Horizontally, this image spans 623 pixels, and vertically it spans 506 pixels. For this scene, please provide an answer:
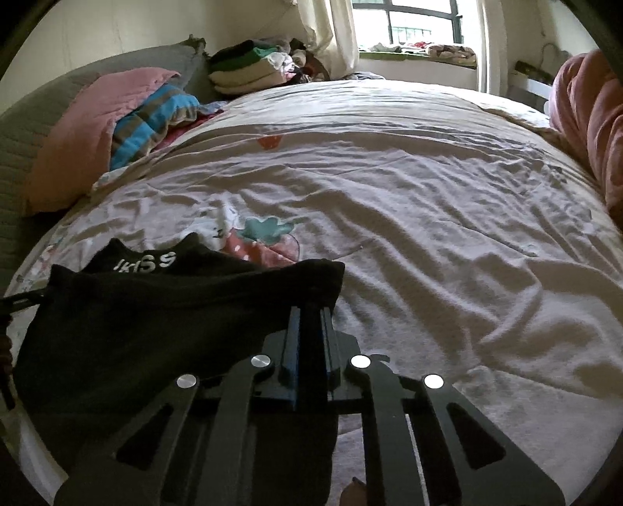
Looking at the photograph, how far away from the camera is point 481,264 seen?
5.63 inches

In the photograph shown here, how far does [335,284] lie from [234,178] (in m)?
0.240

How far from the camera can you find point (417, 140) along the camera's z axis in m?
0.291

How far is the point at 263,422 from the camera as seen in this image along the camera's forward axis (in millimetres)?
98

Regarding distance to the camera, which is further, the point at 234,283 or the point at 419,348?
the point at 234,283

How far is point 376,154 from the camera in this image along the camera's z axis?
28.5 centimetres

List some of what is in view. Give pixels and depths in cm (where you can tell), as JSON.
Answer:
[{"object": "barred window", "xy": [421, 23]}, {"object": "rumpled cream quilt", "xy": [428, 217], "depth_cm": 18.9}, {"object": "striped blue blanket", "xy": [152, 116], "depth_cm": 51.9}, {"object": "small black garment", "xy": [155, 311], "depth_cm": 14.6}, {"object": "pink pillow", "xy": [81, 136]}]

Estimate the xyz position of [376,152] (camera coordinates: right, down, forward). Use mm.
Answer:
(89, -137, 288)

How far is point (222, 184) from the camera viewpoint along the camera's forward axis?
12.08 inches

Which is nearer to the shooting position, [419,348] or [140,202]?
[419,348]

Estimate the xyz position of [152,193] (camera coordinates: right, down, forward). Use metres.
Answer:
(-0.272, -0.109, 0.338)

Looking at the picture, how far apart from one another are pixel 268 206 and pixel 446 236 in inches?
6.87

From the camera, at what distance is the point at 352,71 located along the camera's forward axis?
1.657m

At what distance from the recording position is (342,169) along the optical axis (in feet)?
0.880

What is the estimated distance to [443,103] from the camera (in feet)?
1.863

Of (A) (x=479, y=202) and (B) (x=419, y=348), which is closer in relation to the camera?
(B) (x=419, y=348)

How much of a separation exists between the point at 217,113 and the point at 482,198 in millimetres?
1014

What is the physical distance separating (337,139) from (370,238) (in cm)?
21.4
